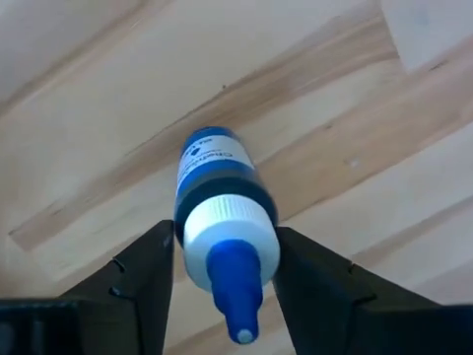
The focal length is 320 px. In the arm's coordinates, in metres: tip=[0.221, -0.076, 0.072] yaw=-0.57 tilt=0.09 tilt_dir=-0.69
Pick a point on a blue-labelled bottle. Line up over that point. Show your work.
Blue-labelled bottle: at (227, 217)
Spot straight below the gripper: (225, 236)
Gap right in the picture ≈ -0.003 m
Gap up in the picture ≈ 0.018 m
Picture right, in the arm's axes = (cos(yaw), sin(yaw)) = (cos(-0.57), sin(-0.57)) = (0.842, -0.540)
Picture up, in the arm's axes = (-sin(yaw), cos(yaw)) = (0.540, 0.842)
Move = gap right * picture right + gap up * picture up = -0.003 * (0.842, -0.540) + 0.018 * (0.540, 0.842) = (0.007, 0.017) m
Goal = tip + move = (0.221, -0.076) + (0.007, 0.017) = (0.228, -0.059) m
Distance to move = sqrt(0.007^2 + 0.017^2) = 0.018 m
Already lined up (within 0.02 m)? 0.018 < 0.02, so yes
